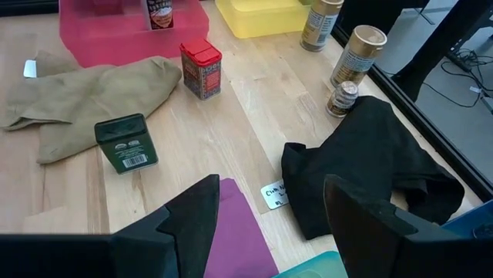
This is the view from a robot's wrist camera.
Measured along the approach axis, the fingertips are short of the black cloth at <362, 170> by 23 centimetres.
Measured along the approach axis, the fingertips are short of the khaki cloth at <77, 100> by 29 centimetres.
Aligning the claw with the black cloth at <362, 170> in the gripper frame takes 15 centimetres right and 11 centimetres down.
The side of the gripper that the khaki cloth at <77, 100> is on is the left.
